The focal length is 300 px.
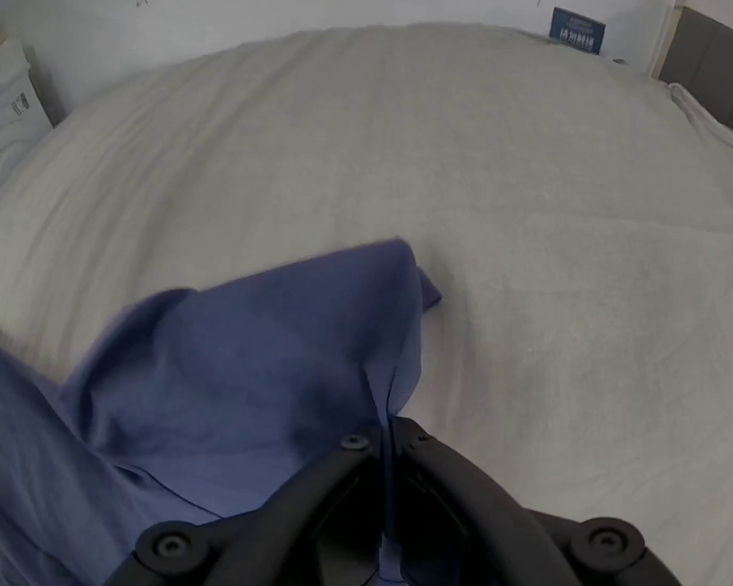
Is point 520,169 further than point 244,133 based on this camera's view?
No

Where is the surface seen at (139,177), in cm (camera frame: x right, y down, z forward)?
(-22.9, -11.3, 23.5)

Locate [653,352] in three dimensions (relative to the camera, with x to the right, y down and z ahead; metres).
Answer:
(0.164, 0.036, 0.119)

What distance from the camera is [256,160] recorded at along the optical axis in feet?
0.72

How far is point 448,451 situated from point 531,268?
0.12 meters

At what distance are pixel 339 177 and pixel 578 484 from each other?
0.23 metres

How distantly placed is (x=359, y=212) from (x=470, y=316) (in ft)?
0.30

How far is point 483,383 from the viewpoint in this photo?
127 millimetres

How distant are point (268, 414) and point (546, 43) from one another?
860 millimetres

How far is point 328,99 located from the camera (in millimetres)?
269

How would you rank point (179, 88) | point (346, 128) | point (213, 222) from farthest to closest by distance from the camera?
1. point (179, 88)
2. point (346, 128)
3. point (213, 222)

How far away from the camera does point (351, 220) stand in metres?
0.18

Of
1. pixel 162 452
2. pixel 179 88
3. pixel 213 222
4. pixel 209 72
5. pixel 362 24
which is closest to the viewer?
pixel 162 452

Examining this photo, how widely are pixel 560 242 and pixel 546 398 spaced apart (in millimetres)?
98

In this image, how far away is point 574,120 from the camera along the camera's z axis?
0.773 feet

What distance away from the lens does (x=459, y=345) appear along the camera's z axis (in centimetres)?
13.7

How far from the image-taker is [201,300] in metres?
0.16

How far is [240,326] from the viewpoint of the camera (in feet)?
0.49

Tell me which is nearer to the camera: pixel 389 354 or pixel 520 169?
pixel 389 354

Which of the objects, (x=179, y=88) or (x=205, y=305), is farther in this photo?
(x=179, y=88)

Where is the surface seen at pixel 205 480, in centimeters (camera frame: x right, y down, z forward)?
(-8.2, 9.2, 12.0)

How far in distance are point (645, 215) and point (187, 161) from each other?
399 mm

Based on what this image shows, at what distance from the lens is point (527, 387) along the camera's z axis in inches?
4.85
